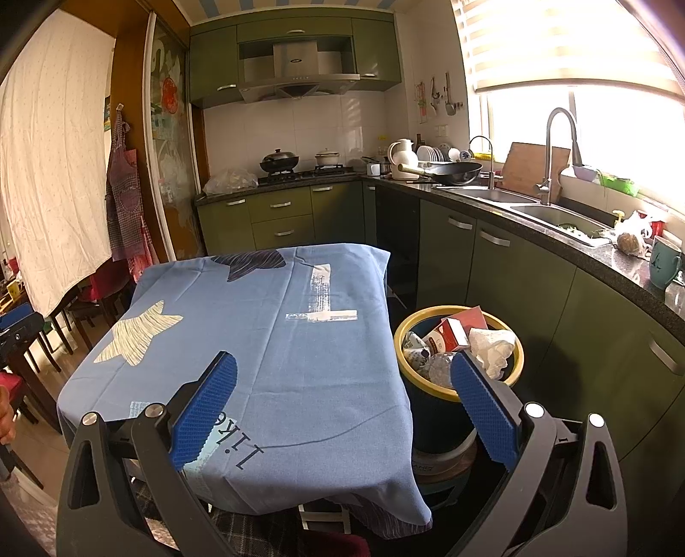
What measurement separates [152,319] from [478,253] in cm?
94.0

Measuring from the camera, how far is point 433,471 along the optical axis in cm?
44.6

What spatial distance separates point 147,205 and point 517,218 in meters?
1.67

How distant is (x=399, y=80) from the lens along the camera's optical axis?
5.548 feet

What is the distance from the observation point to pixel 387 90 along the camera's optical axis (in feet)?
6.39

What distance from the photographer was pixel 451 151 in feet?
4.45

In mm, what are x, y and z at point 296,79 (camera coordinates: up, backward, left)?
(1544, -1542, 328)

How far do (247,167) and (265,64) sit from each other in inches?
39.54

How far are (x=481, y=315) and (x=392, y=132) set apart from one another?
2219 mm

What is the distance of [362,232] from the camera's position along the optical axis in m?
2.05

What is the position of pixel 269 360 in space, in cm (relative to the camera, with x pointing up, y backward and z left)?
(-10.6, -34.3, 9.8)

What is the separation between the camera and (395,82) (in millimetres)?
1734

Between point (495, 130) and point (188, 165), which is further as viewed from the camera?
point (188, 165)

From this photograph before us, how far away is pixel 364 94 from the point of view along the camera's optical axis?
79.20 inches

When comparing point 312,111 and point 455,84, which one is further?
point 312,111

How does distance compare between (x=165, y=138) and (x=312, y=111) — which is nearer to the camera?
(x=165, y=138)

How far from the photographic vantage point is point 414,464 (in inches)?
17.81
